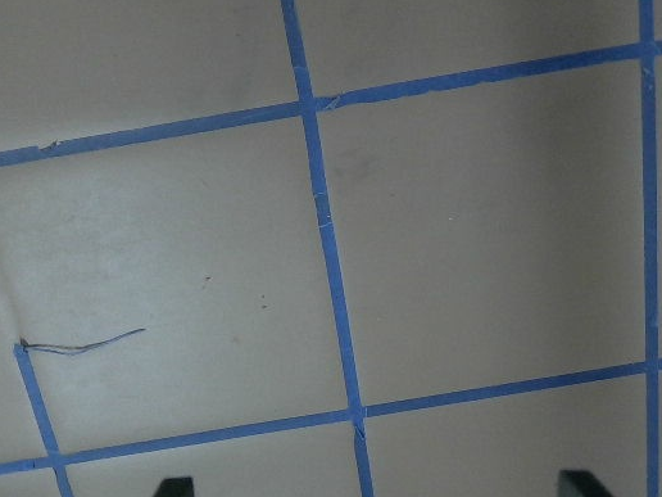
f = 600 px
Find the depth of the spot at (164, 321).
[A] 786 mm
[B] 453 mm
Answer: B
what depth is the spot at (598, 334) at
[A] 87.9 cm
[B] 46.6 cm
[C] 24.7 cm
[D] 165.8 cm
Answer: B
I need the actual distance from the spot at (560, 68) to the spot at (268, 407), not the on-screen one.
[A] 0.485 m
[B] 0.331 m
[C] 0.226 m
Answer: B
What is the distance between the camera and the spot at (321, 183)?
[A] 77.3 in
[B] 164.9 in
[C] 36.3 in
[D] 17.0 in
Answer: D
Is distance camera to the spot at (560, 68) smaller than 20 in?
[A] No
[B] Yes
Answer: B
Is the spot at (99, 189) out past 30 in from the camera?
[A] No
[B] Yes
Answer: A
